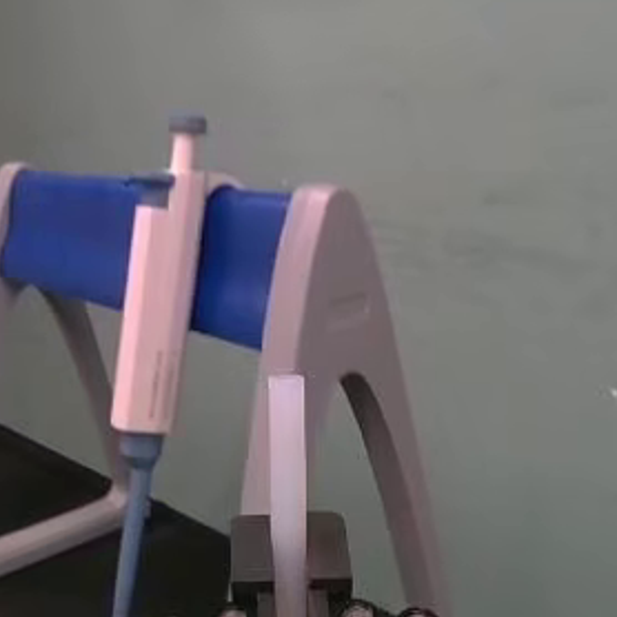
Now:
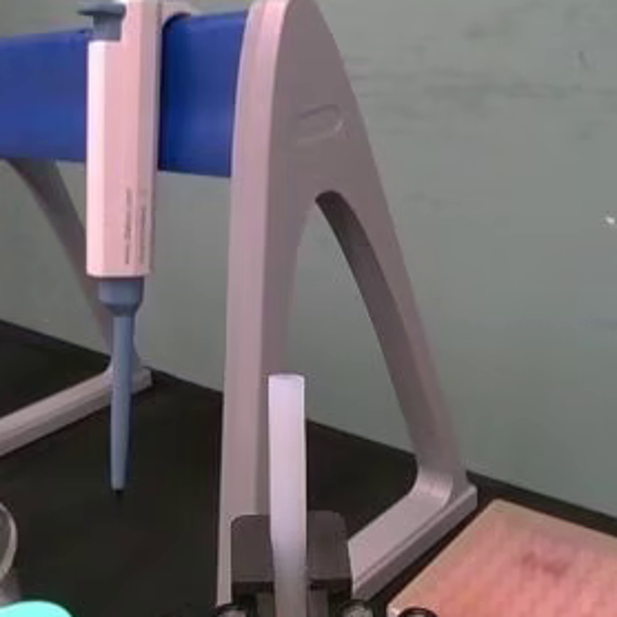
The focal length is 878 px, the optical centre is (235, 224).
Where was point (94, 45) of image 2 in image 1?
[141, 209]
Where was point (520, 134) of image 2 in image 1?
[531, 298]
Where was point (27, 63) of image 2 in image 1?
[70, 203]
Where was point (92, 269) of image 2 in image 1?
[116, 421]
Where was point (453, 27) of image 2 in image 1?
[473, 190]
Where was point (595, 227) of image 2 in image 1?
[599, 398]
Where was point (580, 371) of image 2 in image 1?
[576, 539]
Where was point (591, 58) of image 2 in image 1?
[604, 236]
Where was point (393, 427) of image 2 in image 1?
[384, 574]
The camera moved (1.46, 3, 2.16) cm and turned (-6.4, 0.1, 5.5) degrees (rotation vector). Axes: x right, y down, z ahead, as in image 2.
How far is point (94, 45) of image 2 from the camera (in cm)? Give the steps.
Same point in image 1: (141, 209)
Lens distortion: small
With the camera's turn undone = (141, 209) rotated by (6.4, -0.1, -5.5) degrees = (133, 120)
Shift in y = 120 - 45 = 75 px
Pixels from centre = 120 - 224 = -104 px
Depth = (focal length · move down - pixels from centre · move ahead) / shift = (878 · 3 - (-104) · 2.16) / 75 = (2634 - (-224.64)) / 75 = 2858.64 / 75 = 38.1 cm
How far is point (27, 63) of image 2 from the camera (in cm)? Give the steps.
Same point in image 1: (70, 203)
Lens distortion: small
With the camera's turn undone = (70, 203) rotated by (6.4, -0.1, -5.5) degrees = (61, 121)
Shift in y = 121 - 63 = 58 px
Pixels from centre = 121 - 224 = -103 px
Depth = (focal length · move down - pixels from centre · move ahead) / shift = (878 · 3 - (-103) · 2.16) / 58 = (2634 - (-222.48)) / 58 = 2856.48 / 58 = 49.2 cm
